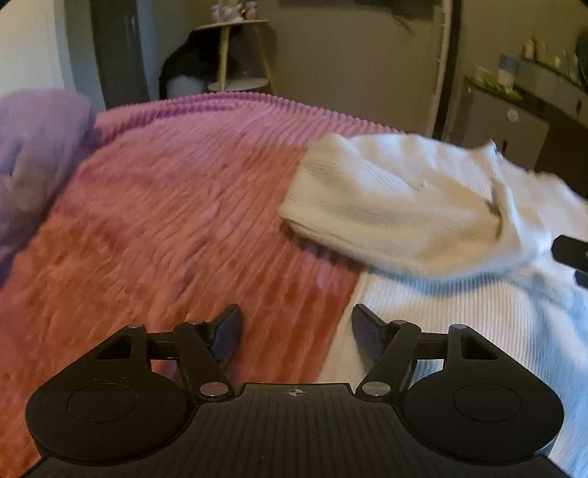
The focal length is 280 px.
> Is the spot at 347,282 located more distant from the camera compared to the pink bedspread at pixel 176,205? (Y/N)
N
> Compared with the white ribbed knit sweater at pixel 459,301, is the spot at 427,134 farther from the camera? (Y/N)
Y
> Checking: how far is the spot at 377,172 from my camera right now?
approx. 22.8 cm
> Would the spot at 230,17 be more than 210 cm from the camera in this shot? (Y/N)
N
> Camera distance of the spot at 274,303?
approx. 16.6 cm
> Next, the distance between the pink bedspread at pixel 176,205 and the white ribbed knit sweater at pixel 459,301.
approx. 24.3 cm
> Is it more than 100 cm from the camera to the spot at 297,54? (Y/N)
Y
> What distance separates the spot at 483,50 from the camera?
approx. 89.6 cm
